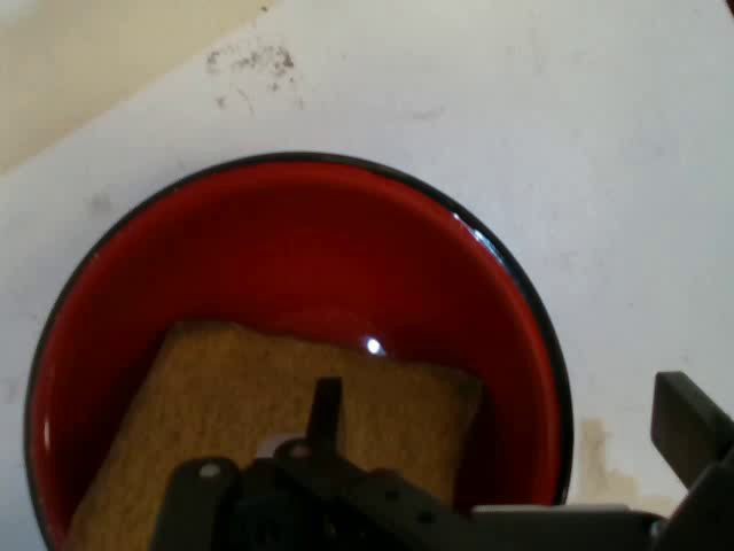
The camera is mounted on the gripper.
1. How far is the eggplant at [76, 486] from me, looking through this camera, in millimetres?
There isn't an eggplant in this view.
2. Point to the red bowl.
[344, 230]
